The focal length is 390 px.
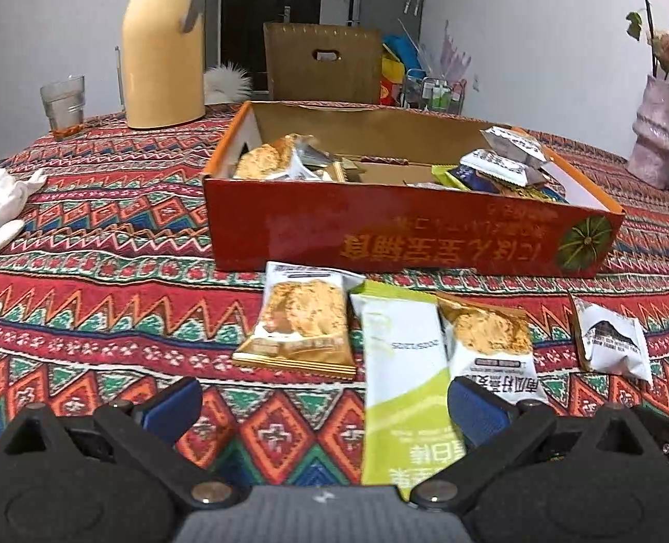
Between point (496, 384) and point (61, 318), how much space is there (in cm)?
26.2

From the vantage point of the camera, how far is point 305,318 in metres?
0.204

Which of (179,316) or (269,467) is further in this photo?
(179,316)

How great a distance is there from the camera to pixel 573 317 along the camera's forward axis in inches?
8.66

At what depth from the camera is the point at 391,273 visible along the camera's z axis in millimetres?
270

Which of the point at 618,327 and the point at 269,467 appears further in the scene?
the point at 618,327

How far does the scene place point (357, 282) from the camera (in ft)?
0.742

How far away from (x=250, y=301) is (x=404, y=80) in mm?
2368

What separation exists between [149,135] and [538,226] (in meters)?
0.527

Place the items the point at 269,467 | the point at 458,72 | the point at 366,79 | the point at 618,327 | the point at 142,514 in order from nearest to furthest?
the point at 142,514 < the point at 269,467 < the point at 618,327 < the point at 366,79 < the point at 458,72

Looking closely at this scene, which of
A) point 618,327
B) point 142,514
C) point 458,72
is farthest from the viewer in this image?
point 458,72

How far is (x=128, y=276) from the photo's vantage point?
243 millimetres

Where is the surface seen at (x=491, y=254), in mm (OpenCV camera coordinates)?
(113, -13, 263)

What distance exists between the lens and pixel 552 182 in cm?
34.9

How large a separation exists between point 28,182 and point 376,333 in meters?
0.447

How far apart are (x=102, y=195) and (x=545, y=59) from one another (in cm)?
151.3

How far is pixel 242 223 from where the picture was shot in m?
0.233

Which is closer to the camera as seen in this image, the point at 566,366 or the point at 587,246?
the point at 566,366

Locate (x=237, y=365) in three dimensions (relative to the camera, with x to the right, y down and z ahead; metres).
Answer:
(-0.050, 0.049, 0.192)

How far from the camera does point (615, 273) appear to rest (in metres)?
0.300

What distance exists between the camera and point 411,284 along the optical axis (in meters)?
0.261

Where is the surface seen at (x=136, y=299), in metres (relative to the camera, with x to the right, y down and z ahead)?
(-0.126, 0.017, 0.223)

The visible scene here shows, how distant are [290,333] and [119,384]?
0.312 feet
